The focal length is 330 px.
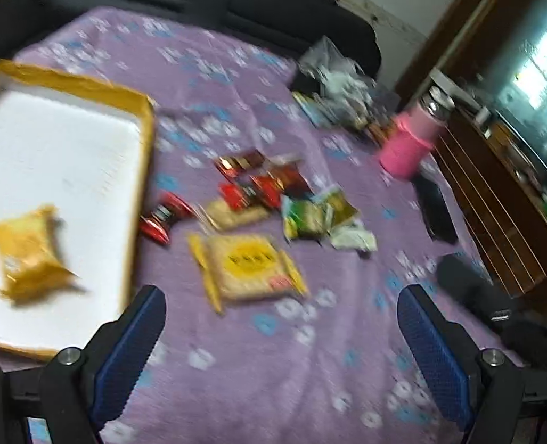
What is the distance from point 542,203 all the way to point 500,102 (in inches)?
28.60

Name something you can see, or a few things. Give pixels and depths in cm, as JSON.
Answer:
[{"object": "pink flask", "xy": [406, 147], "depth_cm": 54.6}, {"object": "black slab", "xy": [434, 204], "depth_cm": 56.8}, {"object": "flat yellow cracker pack", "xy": [250, 269], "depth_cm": 29.9}, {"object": "shallow yellow-rimmed white tray", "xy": [144, 149], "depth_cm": 30.0}]

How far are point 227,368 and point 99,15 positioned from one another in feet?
2.294

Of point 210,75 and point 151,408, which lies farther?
point 210,75

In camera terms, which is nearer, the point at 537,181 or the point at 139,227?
the point at 139,227

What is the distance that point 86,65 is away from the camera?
399 millimetres

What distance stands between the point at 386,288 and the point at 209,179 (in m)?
0.255

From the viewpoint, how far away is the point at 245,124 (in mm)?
462

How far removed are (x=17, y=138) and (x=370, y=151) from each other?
588mm

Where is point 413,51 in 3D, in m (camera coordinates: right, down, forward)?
(0.873, -1.054, 1.716)

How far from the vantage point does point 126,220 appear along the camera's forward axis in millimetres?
288

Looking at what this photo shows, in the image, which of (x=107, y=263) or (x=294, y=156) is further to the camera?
(x=294, y=156)

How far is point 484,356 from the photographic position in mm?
65

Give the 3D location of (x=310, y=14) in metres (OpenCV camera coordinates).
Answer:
(0.174, -0.996, 1.342)

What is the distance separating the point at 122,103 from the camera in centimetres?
35.2

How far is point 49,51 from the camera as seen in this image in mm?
372

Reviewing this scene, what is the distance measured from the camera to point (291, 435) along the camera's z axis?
0.225 m

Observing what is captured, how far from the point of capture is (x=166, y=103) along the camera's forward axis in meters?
0.436
